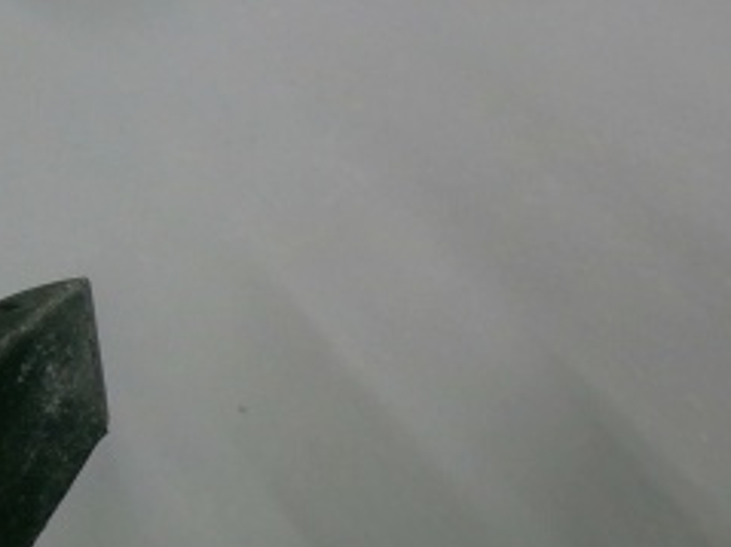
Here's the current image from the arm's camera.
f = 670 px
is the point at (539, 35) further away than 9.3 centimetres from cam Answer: yes
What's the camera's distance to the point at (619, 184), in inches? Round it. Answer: About 6 inches from the camera.
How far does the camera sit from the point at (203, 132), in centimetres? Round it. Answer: About 16 centimetres.
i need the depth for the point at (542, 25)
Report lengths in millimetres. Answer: 168 millimetres, roughly.
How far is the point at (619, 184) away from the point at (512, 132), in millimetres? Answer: I'd say 27 millimetres.
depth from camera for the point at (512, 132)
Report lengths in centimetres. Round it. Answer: The point at (512, 132) sits about 15 centimetres away.
